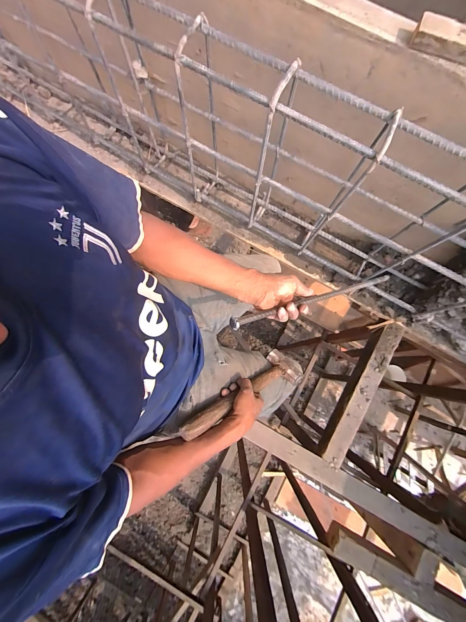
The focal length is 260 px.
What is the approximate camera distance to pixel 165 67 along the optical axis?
1.861ft

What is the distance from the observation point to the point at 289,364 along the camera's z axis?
25.33 inches

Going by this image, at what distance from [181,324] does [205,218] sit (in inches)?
14.75

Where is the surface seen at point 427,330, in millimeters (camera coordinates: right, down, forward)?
(505, 51, 676)

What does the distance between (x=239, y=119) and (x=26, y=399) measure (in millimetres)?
639

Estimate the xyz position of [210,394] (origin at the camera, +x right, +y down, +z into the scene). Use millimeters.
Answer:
(-46, 171, 529)

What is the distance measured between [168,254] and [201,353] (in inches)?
8.16

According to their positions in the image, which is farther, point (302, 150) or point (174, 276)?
point (302, 150)

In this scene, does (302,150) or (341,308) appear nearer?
(302,150)

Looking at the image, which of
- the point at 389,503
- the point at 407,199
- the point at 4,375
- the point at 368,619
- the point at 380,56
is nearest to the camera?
the point at 4,375

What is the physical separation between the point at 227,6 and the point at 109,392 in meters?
0.58

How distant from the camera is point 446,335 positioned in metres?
0.66

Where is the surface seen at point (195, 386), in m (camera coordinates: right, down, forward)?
(-0.074, 0.148, 0.509)

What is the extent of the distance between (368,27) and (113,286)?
0.49m

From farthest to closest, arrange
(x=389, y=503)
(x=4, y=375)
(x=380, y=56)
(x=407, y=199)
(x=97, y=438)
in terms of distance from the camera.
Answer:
(x=389, y=503), (x=407, y=199), (x=380, y=56), (x=97, y=438), (x=4, y=375)

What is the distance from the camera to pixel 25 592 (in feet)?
0.62

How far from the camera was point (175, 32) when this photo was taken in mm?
482

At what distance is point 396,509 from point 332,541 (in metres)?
0.17

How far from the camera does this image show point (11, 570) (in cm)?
17.9

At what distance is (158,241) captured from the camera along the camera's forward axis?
1.379ft

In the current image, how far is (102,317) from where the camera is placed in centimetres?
25.0

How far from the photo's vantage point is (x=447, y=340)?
2.173ft

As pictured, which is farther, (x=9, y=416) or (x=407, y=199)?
(x=407, y=199)
